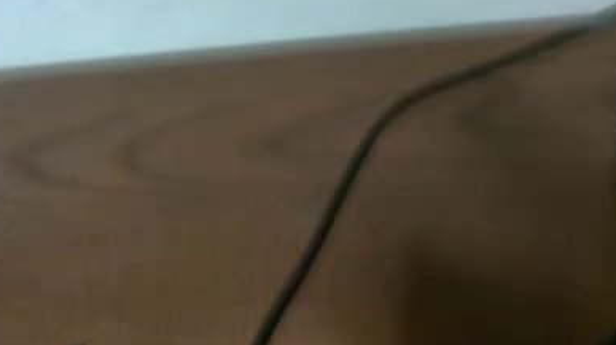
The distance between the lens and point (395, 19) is 40 centimeters.
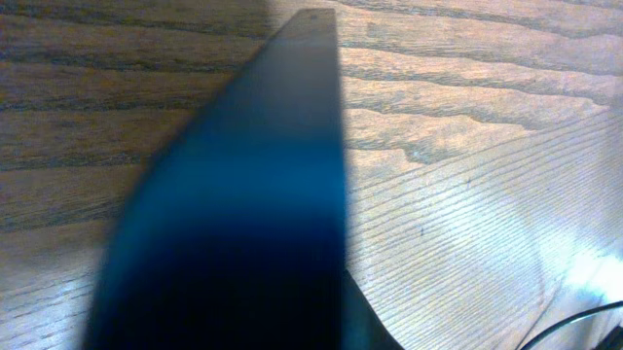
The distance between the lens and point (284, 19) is 9 centimeters.
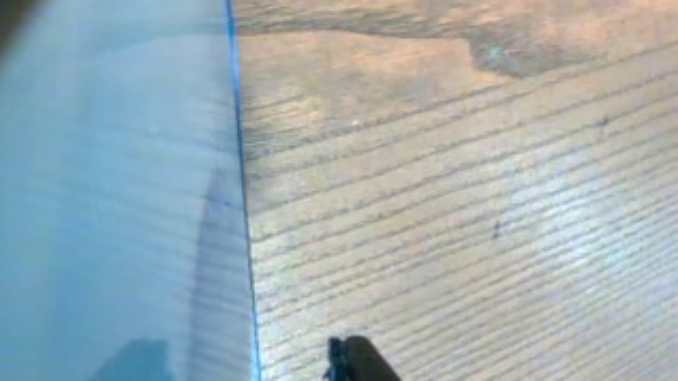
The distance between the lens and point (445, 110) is 14 centimeters.
